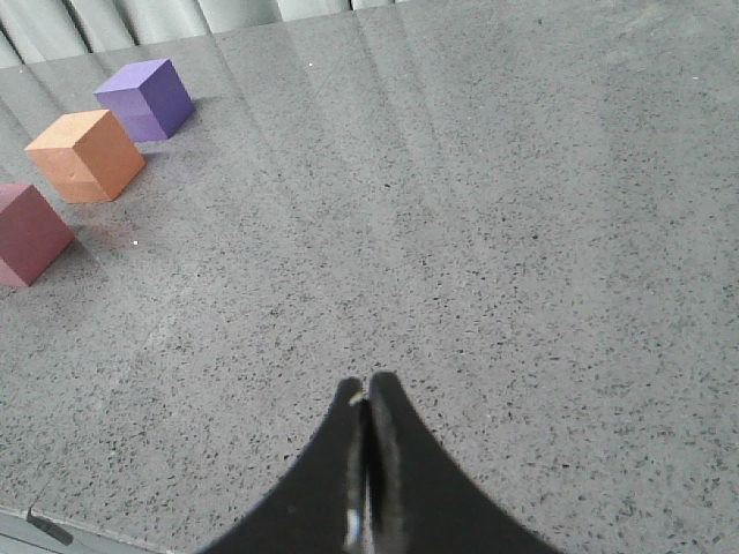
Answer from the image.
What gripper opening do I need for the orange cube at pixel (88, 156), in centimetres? 8.2 centimetres
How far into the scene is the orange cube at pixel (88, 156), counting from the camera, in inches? 19.8 inches
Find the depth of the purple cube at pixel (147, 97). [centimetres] 56.6 centimetres
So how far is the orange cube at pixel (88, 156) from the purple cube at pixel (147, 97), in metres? 0.098 metres
